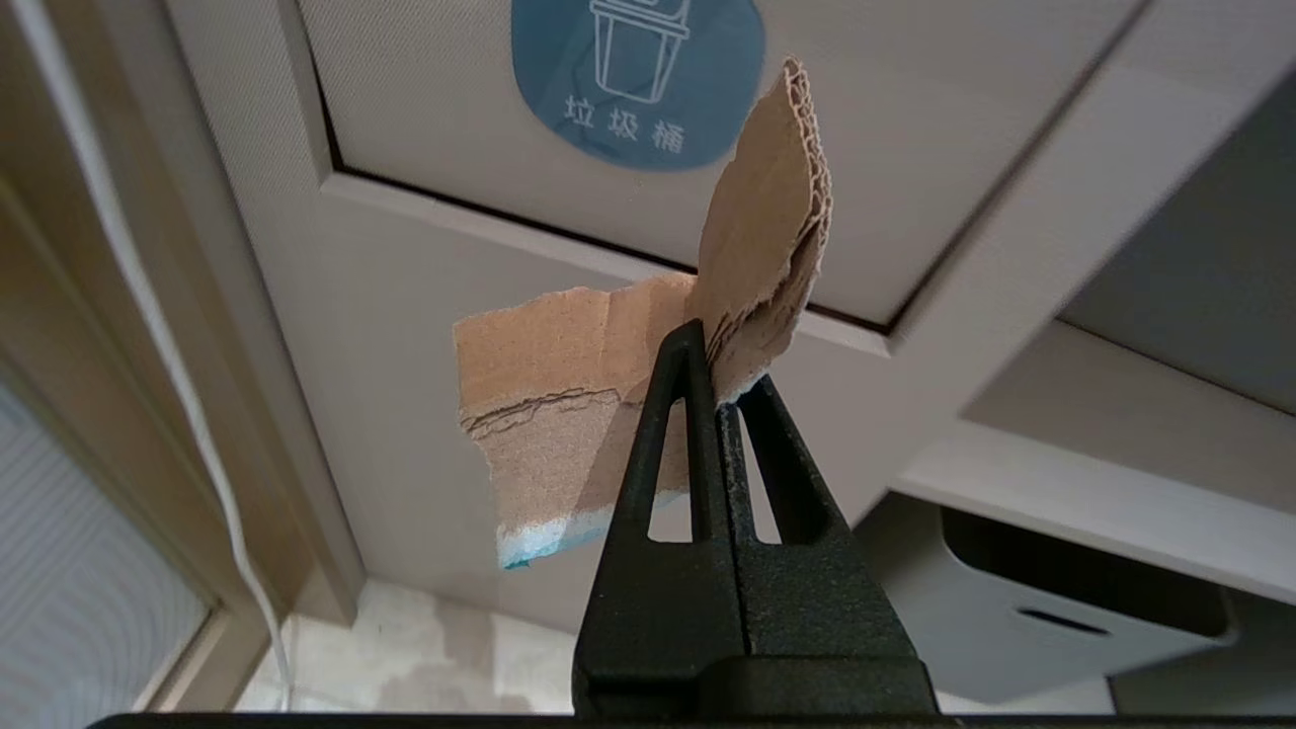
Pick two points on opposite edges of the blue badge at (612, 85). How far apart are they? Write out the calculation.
Actual size ≈ 9.5 cm
Edges: (518, 85), (756, 85)
Size in the image = 756 − 518 = 238 px
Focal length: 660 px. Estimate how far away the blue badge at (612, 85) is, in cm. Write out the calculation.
Depth = focal length × actual size ÷ size in the image = 660 × 9.5 ÷ 238 = 26.3 cm
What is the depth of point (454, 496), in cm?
55.4
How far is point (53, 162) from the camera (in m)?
0.305
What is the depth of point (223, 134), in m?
0.314
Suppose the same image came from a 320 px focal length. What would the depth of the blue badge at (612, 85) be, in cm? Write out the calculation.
Depth = focal length × actual size ÷ size in the image = 320 × 9.5 ÷ 238 = 12.8 cm
